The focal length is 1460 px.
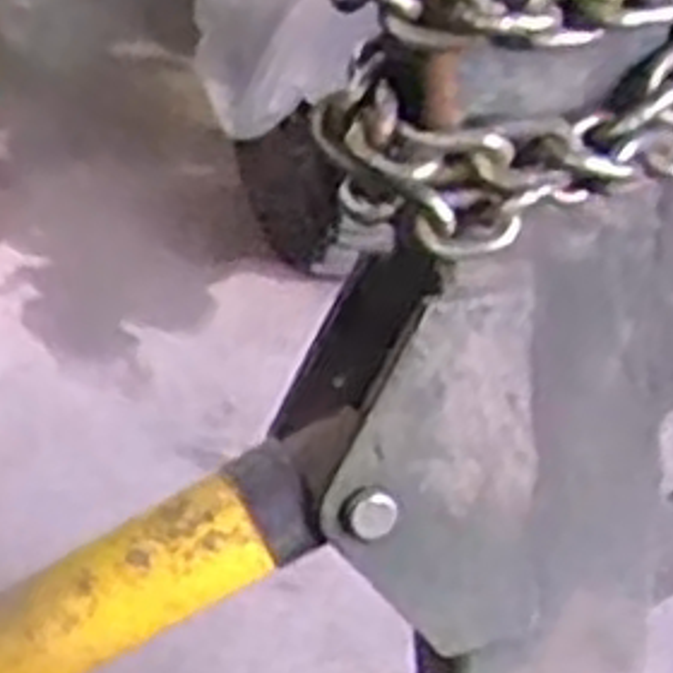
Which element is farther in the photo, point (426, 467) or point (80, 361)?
point (80, 361)

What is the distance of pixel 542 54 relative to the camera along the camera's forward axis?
0.64m

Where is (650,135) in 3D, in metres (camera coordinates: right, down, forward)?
(0.137, -0.088, 0.658)

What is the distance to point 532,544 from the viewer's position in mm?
752

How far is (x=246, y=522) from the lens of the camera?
69.3 centimetres

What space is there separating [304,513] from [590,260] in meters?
0.18

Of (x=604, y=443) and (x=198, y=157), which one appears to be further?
(x=198, y=157)

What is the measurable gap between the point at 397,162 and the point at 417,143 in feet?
0.05

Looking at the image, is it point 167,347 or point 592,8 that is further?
point 167,347

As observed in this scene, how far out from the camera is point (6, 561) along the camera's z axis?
143.5cm

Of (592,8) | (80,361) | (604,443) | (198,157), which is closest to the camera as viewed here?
(592,8)

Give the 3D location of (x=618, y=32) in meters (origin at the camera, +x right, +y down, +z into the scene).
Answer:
(0.120, -0.131, 0.642)

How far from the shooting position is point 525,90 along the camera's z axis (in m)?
0.65

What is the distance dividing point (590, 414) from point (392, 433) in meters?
0.12

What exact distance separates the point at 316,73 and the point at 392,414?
1225mm

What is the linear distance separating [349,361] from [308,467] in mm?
66

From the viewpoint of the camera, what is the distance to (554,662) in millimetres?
783

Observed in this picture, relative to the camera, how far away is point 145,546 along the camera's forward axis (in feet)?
2.26

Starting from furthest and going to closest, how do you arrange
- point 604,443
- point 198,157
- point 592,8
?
1. point 198,157
2. point 604,443
3. point 592,8

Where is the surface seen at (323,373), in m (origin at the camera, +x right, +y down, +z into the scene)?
(-0.007, 0.019, 0.741)

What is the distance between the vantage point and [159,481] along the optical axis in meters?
1.67

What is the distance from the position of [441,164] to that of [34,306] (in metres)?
1.49

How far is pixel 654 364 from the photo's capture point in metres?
0.73
